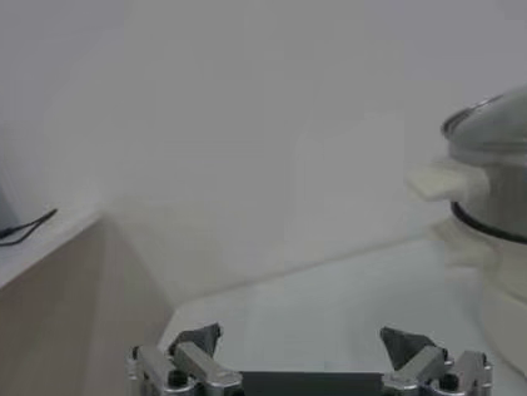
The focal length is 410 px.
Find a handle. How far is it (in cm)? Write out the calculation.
Location: (447, 179)
Edge pixels: (407, 180), (488, 180)
Apparent size = 488 - 407 = 81 px
Real size ≈ 6.6 cm
Depth = focal length × real size / apparent size = 410 × 6.6 / 81 = 33.4 cm
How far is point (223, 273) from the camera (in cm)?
71.4
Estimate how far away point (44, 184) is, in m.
0.67
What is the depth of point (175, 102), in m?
0.62
